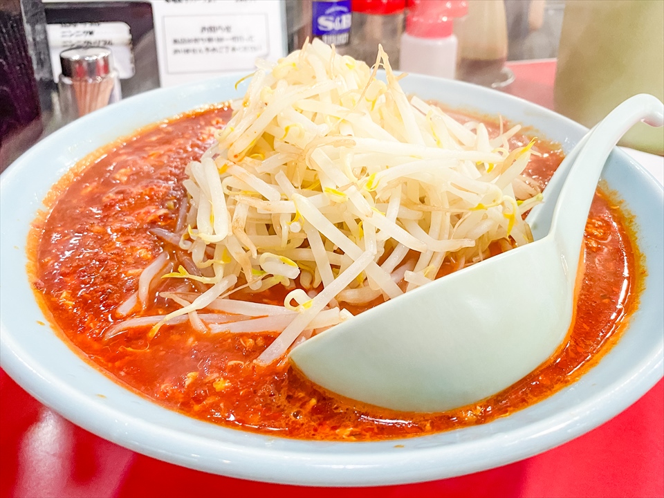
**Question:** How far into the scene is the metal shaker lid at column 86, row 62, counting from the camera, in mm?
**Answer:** 603mm.

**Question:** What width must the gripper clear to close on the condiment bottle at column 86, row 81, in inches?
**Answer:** 1.9in.

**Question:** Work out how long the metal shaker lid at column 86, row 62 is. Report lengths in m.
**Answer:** 0.040m.

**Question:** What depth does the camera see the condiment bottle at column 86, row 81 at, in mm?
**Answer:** 612mm.

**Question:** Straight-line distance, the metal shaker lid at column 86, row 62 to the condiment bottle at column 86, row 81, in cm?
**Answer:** 1.5cm.

